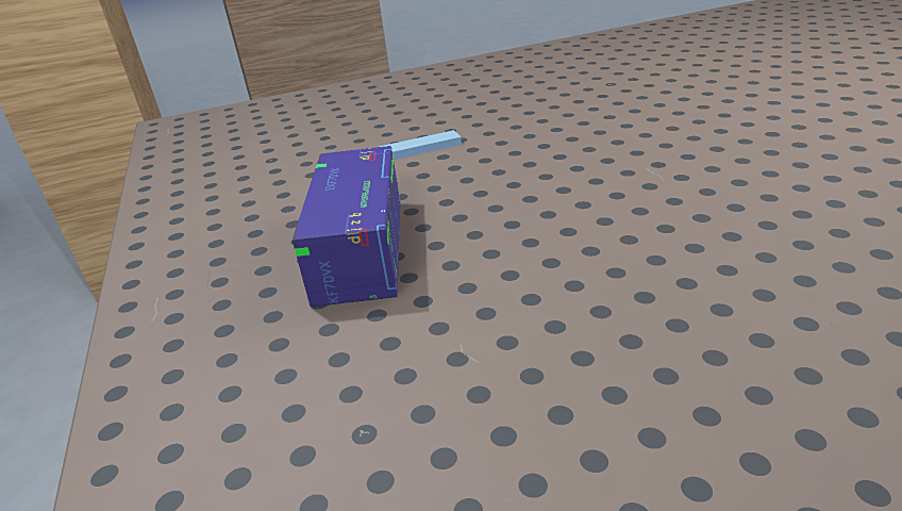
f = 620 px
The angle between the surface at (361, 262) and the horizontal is 90 deg.
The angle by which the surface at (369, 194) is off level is 0 deg.
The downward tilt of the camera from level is 32 deg.
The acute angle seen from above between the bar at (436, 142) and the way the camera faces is 75 deg.
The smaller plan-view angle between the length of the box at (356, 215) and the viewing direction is 0 deg.
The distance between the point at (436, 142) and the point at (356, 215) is 20.3 cm.
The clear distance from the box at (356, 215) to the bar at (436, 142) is 8.1 cm.
